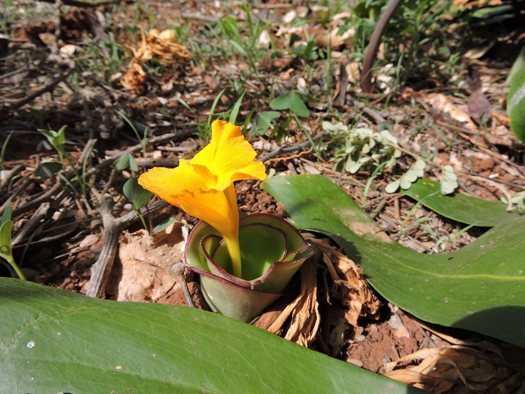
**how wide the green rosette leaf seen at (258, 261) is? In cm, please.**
5.2 cm, roughly.

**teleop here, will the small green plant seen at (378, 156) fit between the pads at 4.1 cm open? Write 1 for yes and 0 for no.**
0

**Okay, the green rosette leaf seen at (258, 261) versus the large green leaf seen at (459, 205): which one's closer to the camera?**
The green rosette leaf, by the look of it.

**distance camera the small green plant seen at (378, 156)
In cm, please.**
The small green plant seen at (378, 156) sits about 31.9 cm away.

